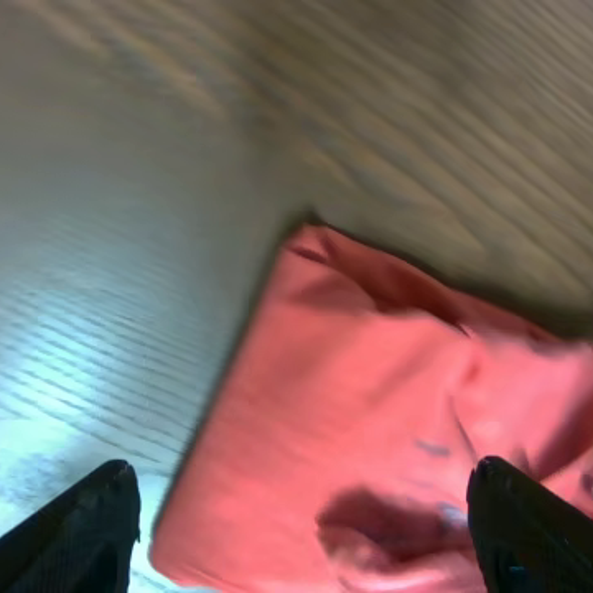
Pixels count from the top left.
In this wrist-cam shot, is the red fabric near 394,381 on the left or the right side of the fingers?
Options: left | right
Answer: right
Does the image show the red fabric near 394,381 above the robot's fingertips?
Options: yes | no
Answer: yes
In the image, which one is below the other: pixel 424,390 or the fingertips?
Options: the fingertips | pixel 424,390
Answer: the fingertips
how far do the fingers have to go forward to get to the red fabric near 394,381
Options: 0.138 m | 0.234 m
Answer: 0.138 m
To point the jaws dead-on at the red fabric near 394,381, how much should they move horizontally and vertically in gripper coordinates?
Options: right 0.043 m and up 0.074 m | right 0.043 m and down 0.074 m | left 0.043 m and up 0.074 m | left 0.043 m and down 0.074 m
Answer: right 0.043 m and down 0.074 m
